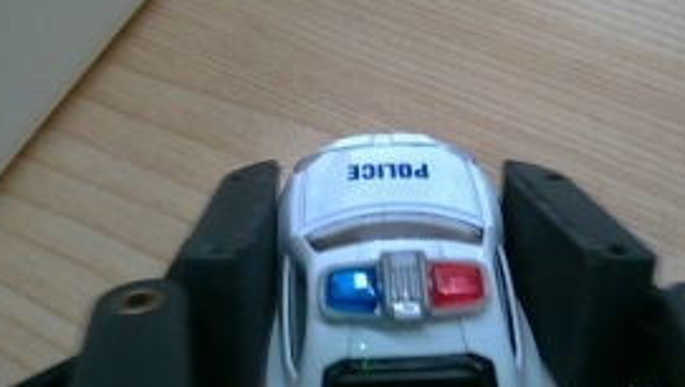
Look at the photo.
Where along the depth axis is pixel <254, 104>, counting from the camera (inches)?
About 5.1 inches from the camera.
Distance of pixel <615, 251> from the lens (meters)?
Approximately 0.067 meters.
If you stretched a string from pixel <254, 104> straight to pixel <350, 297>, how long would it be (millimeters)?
69 millimeters
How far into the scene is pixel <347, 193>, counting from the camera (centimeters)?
Approximately 8.1 centimeters.
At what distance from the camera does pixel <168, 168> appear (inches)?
4.8 inches or so.
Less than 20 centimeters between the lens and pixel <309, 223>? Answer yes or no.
yes
